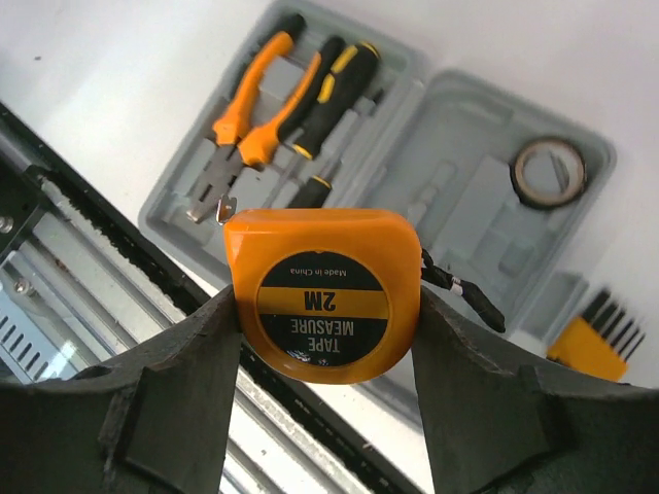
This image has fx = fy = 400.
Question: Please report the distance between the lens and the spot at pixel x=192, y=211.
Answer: 28.0 cm

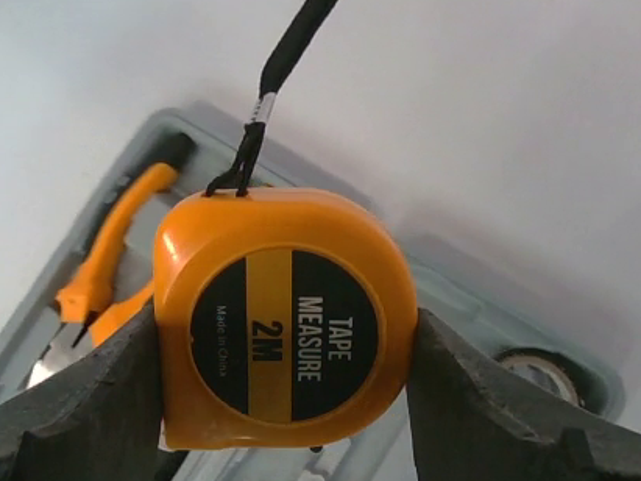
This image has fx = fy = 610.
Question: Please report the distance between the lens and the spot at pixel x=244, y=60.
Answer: 33.0 cm

